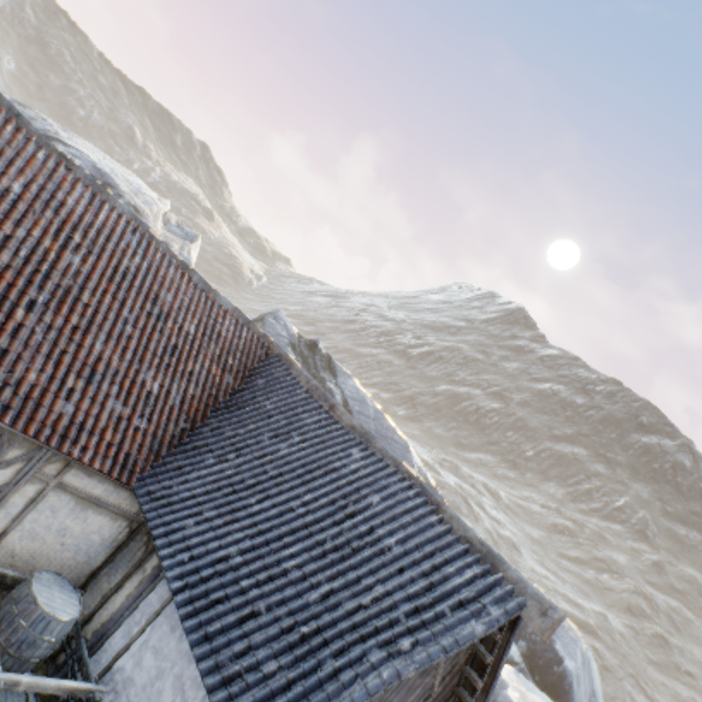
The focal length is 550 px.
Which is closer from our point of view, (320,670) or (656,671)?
(320,670)

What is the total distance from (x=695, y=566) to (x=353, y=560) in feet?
296

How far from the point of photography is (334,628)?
691 centimetres

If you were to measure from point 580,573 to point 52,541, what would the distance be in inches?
2532

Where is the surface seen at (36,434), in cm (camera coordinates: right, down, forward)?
(-436, 113, 742)

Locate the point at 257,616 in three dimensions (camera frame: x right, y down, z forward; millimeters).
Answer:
(-1180, 3198, 6961)

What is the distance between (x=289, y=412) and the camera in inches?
418

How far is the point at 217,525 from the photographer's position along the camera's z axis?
8101mm

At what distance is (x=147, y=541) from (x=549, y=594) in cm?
4869

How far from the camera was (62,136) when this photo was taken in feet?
82.7

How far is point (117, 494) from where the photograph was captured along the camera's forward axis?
876 centimetres

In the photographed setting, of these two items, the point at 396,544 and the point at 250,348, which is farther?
the point at 250,348

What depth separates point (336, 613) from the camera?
7.06 metres

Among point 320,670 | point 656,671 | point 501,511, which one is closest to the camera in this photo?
point 320,670

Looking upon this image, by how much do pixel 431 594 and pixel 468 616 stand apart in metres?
0.51

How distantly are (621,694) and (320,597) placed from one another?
45.7 m

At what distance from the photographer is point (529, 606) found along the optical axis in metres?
7.33

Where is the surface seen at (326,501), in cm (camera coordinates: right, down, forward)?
(-42, 224, 860)

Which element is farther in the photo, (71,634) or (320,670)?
(71,634)

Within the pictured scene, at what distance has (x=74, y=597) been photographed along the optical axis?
27.9 feet

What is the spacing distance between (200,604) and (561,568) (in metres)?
62.0

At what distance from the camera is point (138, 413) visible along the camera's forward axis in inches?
355

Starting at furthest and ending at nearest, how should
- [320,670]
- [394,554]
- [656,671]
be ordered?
1. [656,671]
2. [394,554]
3. [320,670]
